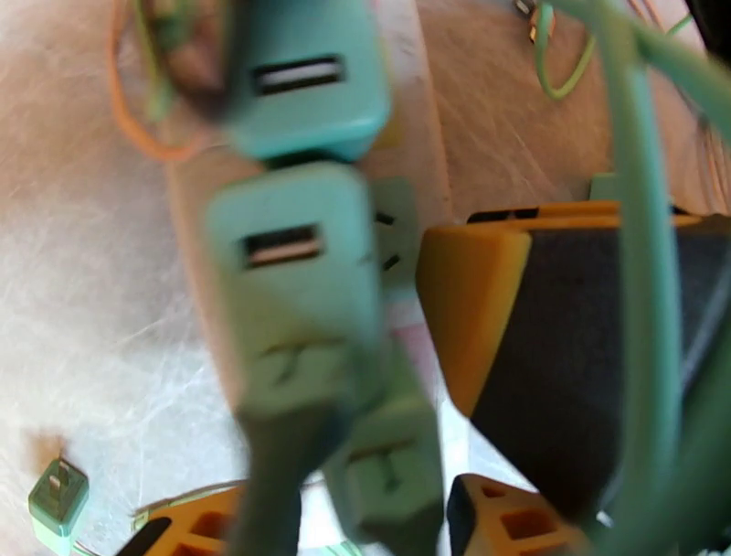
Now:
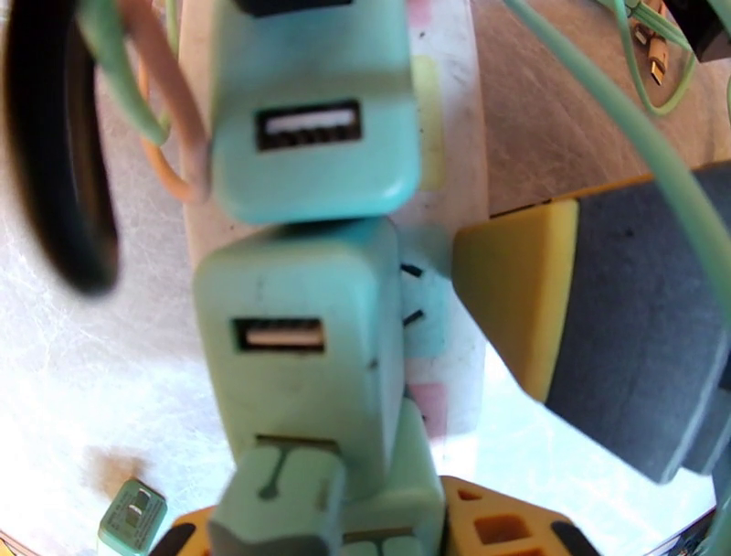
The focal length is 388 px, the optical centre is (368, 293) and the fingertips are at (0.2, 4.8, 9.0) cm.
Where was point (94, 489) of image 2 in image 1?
[31, 473]
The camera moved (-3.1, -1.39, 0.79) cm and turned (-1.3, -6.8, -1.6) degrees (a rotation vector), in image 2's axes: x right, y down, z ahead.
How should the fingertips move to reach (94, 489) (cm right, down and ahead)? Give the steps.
Match in image 1: (31, 473)
Lens distortion: too large to triangulate
Depth ≈ 15.6 cm
Right of the camera ≈ -16.2 cm
Down from the camera ≈ 11.6 cm
From the fingertips = (right, down, depth) - fingertips = (-16.2, 11.6, 15.6) - (0.2, 4.8, 9.0) = (-16.4, 6.8, 6.6) cm
Between the fingers? no
